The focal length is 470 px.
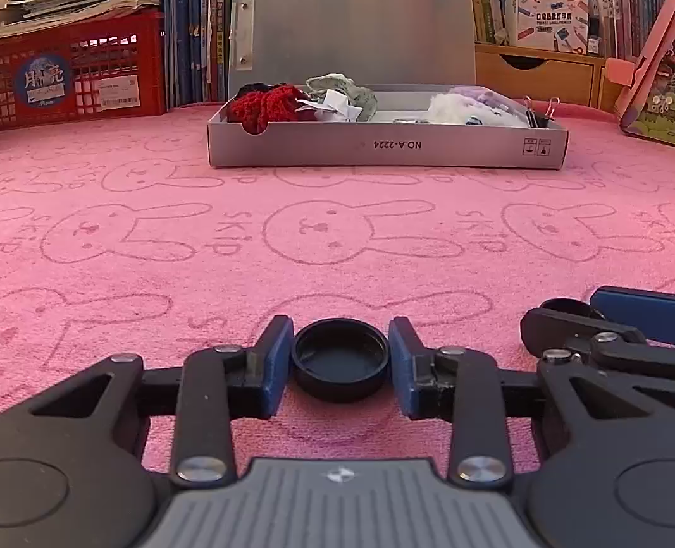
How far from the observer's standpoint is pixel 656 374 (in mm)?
98

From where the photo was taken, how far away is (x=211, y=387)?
88 mm

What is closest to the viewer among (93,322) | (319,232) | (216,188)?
(93,322)

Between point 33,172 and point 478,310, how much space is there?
1.265 feet

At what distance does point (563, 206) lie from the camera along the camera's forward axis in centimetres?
29.9

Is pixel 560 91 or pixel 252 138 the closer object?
pixel 252 138

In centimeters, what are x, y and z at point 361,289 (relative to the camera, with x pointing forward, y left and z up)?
(21.1, -1.1, -0.7)

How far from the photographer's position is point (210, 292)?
20.7 cm

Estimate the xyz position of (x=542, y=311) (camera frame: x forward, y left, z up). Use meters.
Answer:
(0.161, -0.074, -0.015)

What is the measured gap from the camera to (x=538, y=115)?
15.71 inches

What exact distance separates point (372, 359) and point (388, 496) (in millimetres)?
98

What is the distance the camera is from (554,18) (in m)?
0.546

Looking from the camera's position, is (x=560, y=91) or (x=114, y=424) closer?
(x=114, y=424)

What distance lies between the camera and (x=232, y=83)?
54.3 centimetres

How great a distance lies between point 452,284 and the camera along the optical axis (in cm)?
21.3

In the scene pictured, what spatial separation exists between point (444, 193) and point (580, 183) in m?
0.129

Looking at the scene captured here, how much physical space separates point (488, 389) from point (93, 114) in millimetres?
641

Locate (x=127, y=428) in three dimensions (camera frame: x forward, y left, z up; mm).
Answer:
(79, 39, -30)

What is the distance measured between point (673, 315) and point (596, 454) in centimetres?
11.5

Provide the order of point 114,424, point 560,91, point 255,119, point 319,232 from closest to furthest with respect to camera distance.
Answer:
point 114,424, point 319,232, point 255,119, point 560,91

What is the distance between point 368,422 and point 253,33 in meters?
0.531

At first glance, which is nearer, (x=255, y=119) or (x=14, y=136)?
(x=255, y=119)

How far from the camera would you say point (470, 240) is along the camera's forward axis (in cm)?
25.2
